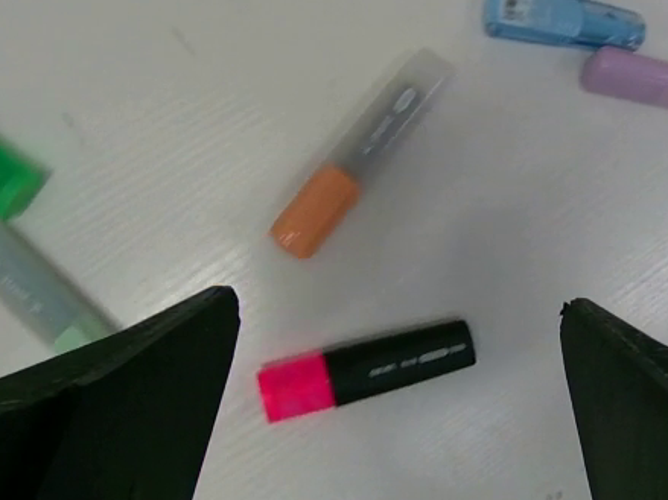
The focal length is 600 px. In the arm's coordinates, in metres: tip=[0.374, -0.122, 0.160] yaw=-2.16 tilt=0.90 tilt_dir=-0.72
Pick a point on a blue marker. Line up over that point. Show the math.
Blue marker: pixel (522, 12)
Going straight down, the gripper lands at: (362, 276)
Gap right in the image ≈ 0.077 m
Gap up in the image ≈ 0.128 m
Image right, in the arm's axes = (cos(yaw), sin(yaw)) = (cos(-2.16), sin(-2.16)) = (-0.556, -0.831)
Image up, in the arm's axes = (-sin(yaw), cos(yaw)) = (0.831, -0.556)
Move = gap right × image right + gap up × image up = 0.077 × (-0.556, -0.831) + 0.128 × (0.831, -0.556) = (0.064, -0.135) m
New position = tip + move = (0.374, -0.122) + (0.064, -0.135) = (0.438, -0.257) m
Length of the move = √(0.064² + (-0.135)²) = 0.149 m
Lined up before moving (within 0.02 m)? 0.149 ≥ 0.02, so no
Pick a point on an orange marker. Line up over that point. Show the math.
Orange marker: pixel (326, 196)
Going straight down, the gripper lands at: (362, 276)
Gap right in the image ≈ -0.018 m
Gap up in the image ≈ 0.037 m
Image right, in the arm's axes = (cos(yaw), sin(yaw)) = (cos(-2.16), sin(-2.16)) = (-0.556, -0.831)
Image up, in the arm's axes = (-sin(yaw), cos(yaw)) = (0.831, -0.556)
Move = gap right × image right + gap up × image up = -0.018 × (-0.556, -0.831) + 0.037 × (0.831, -0.556) = (0.041, -0.006) m
New position = tip + move = (0.374, -0.122) + (0.041, -0.006) = (0.415, -0.128) m
Length of the move = √(0.041² + (-0.006)²) = 0.041 m
Lined up before moving (within 0.02 m)? 0.041 ≥ 0.02, so no
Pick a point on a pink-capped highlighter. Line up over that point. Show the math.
Pink-capped highlighter: pixel (613, 73)
Going straight down, the gripper lands at: (362, 276)
Gap right in the image ≈ 0.123 m
Gap up in the image ≈ 0.100 m
Image right, in the arm's axes = (cos(yaw), sin(yaw)) = (cos(-2.16), sin(-2.16)) = (-0.556, -0.831)
Image up, in the arm's axes = (-sin(yaw), cos(yaw)) = (0.831, -0.556)
Move = gap right × image right + gap up × image up = 0.123 × (-0.556, -0.831) + 0.100 × (0.831, -0.556) = (0.015, -0.158) m
New position = tip + move = (0.374, -0.122) + (0.015, -0.158) = (0.389, -0.280) m
Length of the move = √(0.015² + (-0.158)²) = 0.159 m
Lined up before moving (within 0.02 m)? 0.159 ≥ 0.02, so no
